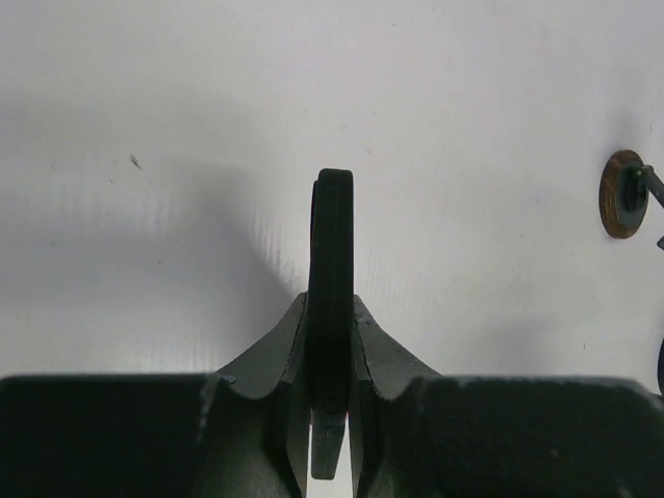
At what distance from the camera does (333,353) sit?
10.5 cm

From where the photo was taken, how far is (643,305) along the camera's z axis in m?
0.47

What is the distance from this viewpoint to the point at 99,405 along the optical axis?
0.107ft

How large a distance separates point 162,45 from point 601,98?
0.41m

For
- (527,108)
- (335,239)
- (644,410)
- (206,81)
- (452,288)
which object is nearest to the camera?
(644,410)

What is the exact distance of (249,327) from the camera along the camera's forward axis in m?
0.22

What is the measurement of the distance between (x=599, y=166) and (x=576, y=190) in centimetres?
4.7

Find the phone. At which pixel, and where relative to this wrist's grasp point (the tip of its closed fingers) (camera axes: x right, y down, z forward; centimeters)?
[332, 260], offset (0.1, -1.6, -3.4)

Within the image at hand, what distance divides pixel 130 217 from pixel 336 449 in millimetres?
139

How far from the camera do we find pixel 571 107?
37.2cm

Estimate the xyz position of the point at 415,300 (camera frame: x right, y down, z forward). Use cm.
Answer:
(5.7, 3.1, 28.7)

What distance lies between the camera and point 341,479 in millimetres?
264

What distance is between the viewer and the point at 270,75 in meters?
0.22

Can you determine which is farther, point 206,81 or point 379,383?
point 206,81

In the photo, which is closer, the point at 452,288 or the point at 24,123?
the point at 24,123

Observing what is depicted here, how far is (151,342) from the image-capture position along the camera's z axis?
0.20 m

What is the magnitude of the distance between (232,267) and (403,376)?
158 mm

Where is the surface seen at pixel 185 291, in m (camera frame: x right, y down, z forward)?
(-0.076, 0.018, 0.206)
